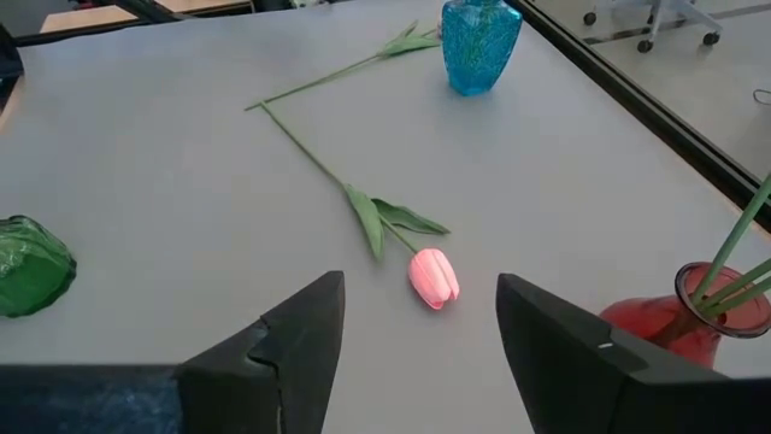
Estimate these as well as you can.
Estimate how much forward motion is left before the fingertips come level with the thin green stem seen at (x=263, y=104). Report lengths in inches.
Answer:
~15.4in
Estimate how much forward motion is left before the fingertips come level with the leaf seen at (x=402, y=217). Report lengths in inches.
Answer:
~9.3in
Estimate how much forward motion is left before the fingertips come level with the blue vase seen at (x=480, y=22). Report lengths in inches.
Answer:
~13.6in
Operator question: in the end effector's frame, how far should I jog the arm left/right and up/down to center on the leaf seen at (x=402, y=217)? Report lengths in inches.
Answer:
Right: 0.1in and down: 2.6in
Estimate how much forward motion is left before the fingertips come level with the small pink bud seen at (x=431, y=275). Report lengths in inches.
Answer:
~6.5in
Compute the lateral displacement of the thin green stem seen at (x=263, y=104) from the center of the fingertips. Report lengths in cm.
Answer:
Left: 16.1cm
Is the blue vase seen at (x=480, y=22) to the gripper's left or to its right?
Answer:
Right
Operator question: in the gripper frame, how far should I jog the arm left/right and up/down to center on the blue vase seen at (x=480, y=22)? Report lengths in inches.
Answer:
Right: 3.3in and up: 4.1in
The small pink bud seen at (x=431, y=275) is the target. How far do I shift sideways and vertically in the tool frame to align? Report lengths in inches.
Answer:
Right: 0.9in and down: 3.4in
